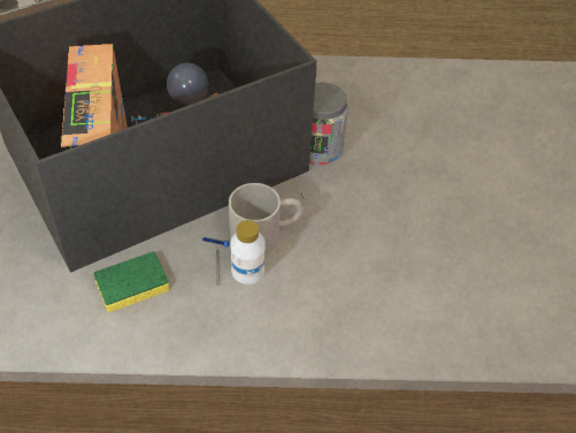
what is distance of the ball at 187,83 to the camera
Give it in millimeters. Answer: 1180 mm
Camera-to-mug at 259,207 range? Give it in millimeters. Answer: 1128 mm
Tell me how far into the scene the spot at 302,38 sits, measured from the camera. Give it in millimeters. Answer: 2902 mm
